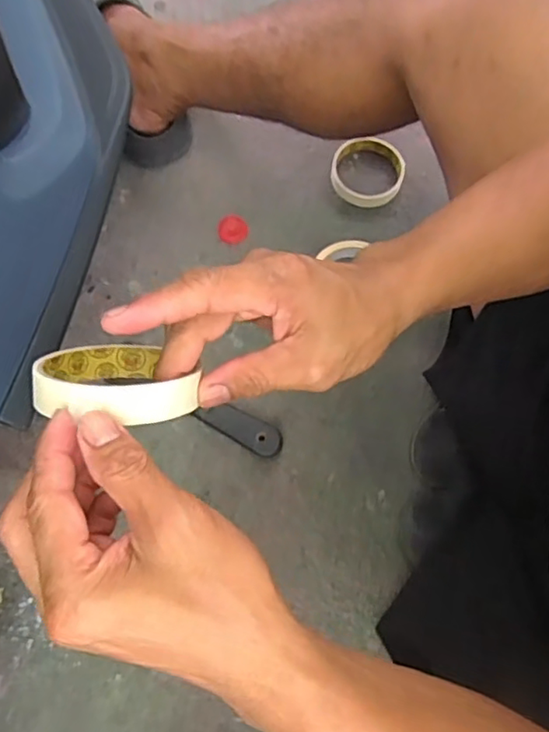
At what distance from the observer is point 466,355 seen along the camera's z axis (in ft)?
1.879

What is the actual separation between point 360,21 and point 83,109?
0.243 metres

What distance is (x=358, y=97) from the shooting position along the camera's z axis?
1.772 feet

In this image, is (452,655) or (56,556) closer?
(56,556)

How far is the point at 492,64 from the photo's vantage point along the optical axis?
442 mm

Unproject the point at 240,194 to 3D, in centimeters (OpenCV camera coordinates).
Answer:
(-3.9, -20.1, 70.8)

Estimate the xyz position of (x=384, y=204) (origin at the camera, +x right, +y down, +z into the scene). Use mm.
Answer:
(129, -188, 702)

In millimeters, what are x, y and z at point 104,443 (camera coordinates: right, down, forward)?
(-71, 32, 255)

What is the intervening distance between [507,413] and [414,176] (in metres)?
0.315

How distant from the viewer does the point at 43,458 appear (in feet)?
0.817

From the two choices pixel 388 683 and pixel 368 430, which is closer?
pixel 388 683

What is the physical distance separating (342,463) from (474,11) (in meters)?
0.414

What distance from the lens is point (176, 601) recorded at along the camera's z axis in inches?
9.04

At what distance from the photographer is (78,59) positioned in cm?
52.4

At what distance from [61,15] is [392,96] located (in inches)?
11.74

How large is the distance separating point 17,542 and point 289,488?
382 millimetres

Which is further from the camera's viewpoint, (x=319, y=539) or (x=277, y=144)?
(x=277, y=144)

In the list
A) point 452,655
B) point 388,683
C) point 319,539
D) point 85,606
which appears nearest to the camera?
point 85,606

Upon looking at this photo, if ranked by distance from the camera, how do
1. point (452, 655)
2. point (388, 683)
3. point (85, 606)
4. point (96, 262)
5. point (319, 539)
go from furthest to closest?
point (96, 262)
point (319, 539)
point (452, 655)
point (388, 683)
point (85, 606)

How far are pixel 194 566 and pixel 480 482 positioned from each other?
1.306 feet

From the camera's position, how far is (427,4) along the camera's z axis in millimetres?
467

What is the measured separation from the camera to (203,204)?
0.701 m

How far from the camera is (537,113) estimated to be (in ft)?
1.487
